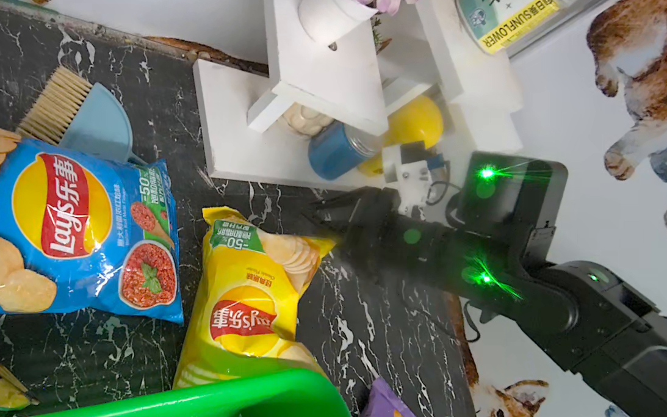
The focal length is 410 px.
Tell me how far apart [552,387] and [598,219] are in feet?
0.796

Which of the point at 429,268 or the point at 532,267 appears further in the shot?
the point at 429,268

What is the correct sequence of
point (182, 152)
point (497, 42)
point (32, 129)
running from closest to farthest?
point (32, 129), point (182, 152), point (497, 42)

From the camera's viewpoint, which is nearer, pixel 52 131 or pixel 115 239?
pixel 115 239

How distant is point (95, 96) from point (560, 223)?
0.673 meters

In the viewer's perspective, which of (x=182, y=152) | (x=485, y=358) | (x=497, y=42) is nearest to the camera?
(x=182, y=152)

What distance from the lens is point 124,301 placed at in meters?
0.327

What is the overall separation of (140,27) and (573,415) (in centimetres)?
79.3

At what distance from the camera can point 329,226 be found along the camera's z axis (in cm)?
50.3

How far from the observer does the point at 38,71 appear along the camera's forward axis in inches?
15.09

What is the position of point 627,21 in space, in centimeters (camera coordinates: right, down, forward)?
(37.3, -22.6, 68.4)

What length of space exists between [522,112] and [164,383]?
671mm

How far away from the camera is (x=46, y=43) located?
39.8 centimetres

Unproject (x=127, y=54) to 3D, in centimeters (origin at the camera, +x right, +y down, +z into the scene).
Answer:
(-24.8, -17.4, 46.7)

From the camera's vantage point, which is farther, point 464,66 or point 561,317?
point 464,66

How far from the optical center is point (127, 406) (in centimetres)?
26.2

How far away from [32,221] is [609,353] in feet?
1.444

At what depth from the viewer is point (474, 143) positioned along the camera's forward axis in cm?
63.0

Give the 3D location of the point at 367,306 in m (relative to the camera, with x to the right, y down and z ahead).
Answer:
(0.044, 0.135, 0.612)

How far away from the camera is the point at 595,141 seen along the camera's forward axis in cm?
69.5

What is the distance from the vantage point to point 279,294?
40.4 centimetres

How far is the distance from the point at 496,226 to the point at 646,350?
0.130 m

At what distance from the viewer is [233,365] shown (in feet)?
1.169
